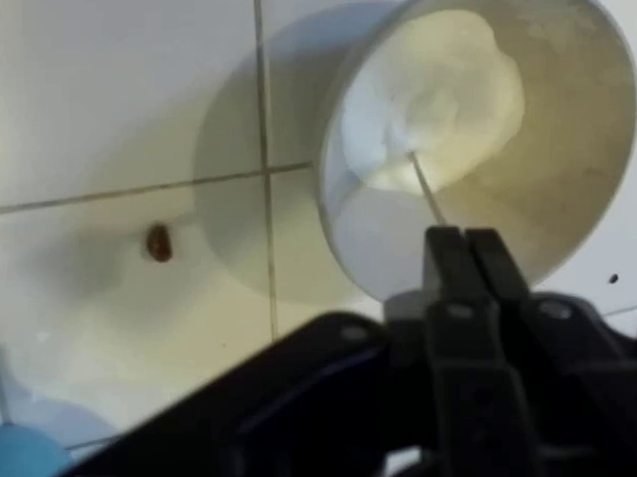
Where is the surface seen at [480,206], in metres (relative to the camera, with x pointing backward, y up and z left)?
(-0.322, 0.014, -0.069)

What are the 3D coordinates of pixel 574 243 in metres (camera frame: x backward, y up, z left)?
(-0.301, -0.002, -0.102)

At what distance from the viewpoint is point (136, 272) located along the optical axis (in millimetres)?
299

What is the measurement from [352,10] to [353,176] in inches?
2.60

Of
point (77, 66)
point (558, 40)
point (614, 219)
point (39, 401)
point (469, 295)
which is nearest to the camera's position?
point (469, 295)

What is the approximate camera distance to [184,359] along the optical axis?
324 mm

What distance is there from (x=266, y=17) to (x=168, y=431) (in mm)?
203

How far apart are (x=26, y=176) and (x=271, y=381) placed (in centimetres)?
19.1

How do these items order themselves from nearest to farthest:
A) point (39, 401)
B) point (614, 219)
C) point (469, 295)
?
point (469, 295) → point (39, 401) → point (614, 219)

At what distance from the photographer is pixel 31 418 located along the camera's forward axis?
0.311m

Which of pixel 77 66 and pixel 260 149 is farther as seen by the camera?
pixel 260 149

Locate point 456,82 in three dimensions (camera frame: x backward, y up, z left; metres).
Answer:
(-0.305, 0.064, -0.056)

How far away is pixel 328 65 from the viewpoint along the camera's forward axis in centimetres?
28.9

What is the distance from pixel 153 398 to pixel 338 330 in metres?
0.225

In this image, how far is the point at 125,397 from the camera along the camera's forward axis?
0.322 metres

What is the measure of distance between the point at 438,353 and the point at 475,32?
0.211 meters

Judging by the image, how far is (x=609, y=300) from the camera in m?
0.399

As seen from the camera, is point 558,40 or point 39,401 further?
point 39,401

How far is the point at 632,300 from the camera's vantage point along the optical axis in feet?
1.329

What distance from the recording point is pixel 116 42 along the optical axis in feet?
0.851

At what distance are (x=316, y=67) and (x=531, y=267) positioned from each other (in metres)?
0.117

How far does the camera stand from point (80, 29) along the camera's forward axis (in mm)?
254
